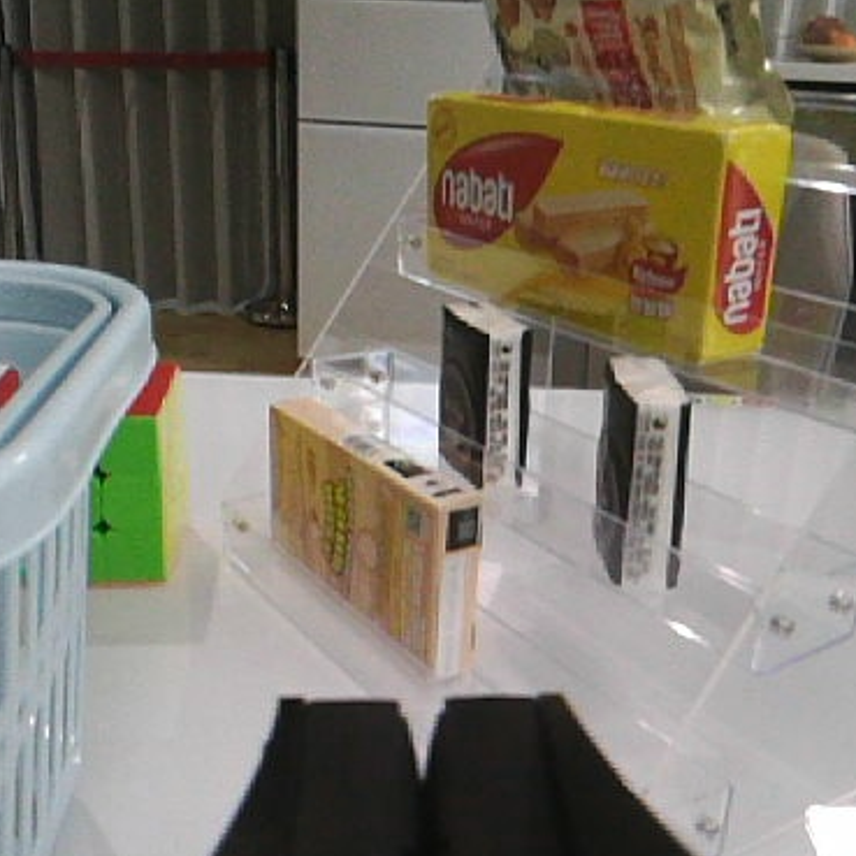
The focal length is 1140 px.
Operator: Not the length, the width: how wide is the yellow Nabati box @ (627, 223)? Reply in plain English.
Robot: The breadth of the yellow Nabati box @ (627, 223) is about 4 in.
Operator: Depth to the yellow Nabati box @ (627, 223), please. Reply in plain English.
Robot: The picture puts the yellow Nabati box @ (627, 223) at a depth of 19 in.
